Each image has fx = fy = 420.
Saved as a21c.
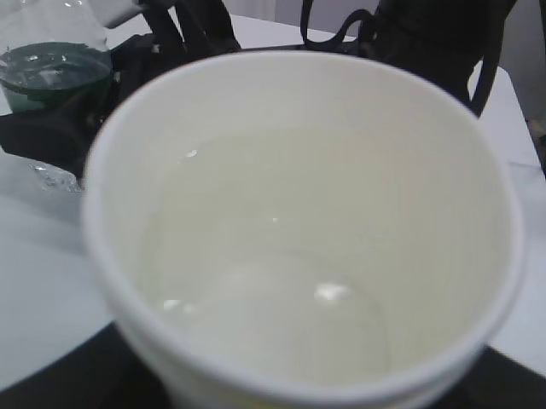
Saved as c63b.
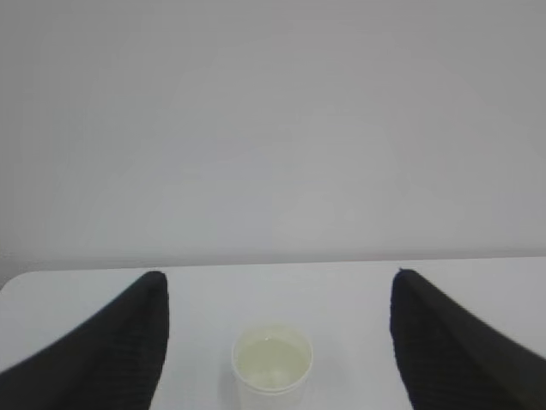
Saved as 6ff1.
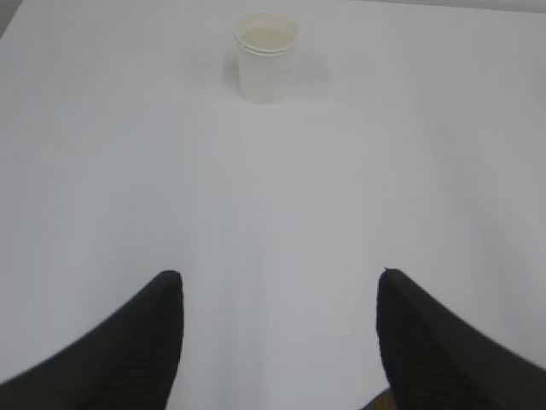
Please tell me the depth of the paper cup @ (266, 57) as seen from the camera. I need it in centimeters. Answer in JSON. {"answer_cm": 45.8}
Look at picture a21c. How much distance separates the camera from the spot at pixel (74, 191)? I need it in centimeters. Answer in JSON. {"answer_cm": 29.0}
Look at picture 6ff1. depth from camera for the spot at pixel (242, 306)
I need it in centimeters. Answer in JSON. {"answer_cm": 37.0}
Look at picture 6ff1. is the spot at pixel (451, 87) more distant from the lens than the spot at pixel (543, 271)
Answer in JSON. {"answer": true}
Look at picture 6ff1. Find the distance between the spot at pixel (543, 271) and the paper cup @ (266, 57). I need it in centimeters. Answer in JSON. {"answer_cm": 35.5}
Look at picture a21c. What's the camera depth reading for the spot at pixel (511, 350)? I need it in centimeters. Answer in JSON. {"answer_cm": 22.8}
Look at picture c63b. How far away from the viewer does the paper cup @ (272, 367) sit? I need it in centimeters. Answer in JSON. {"answer_cm": 46.5}
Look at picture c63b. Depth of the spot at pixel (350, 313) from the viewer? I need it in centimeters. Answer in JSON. {"answer_cm": 54.4}
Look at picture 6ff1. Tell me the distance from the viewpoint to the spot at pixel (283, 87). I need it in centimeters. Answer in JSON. {"answer_cm": 51.4}
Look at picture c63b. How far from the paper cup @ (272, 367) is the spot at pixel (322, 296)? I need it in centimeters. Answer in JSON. {"answer_cm": 13.4}
